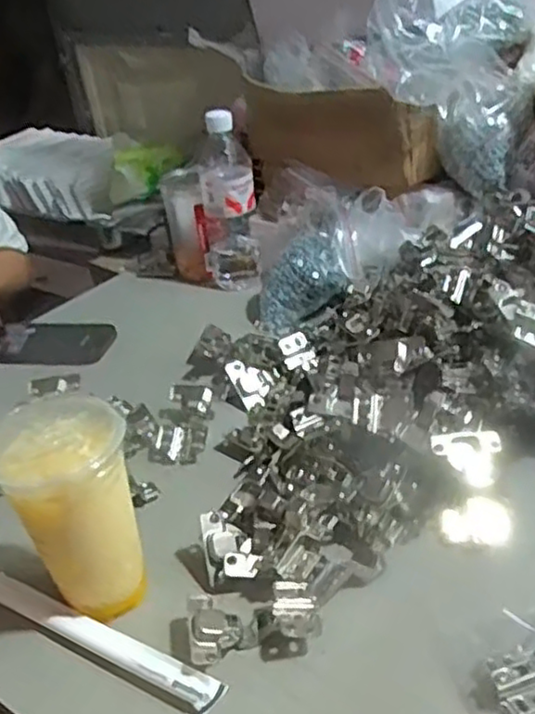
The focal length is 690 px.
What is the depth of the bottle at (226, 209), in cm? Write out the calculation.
Opposite edges: (222, 109), (235, 289)
Actual size: about 24.1 cm
Size in the image = sqrt((235 - 222)^2 + (289 - 109)^2) = 180 px
Distance from the camera = focal length * actual size / size in the image = 690 * 24.1 / 180 = 92.4 cm
